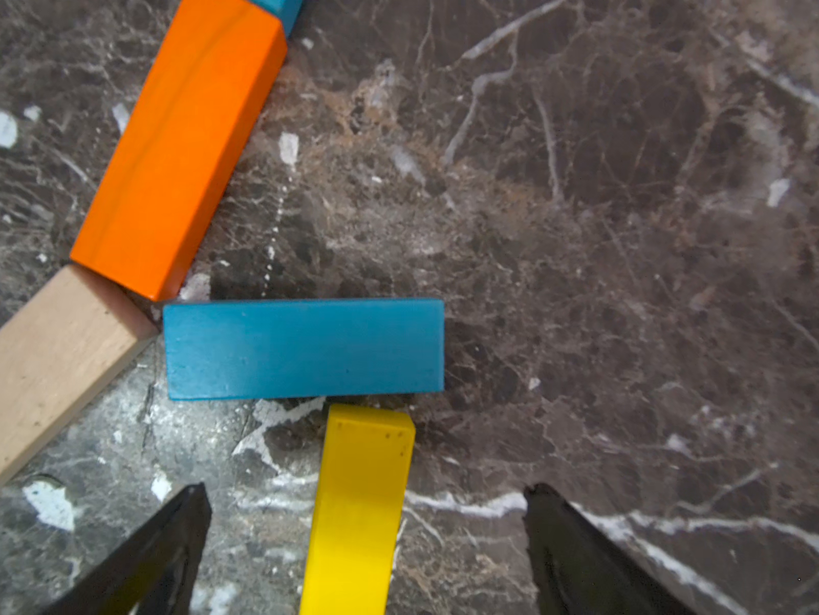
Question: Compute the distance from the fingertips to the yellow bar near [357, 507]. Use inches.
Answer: 1.0 inches

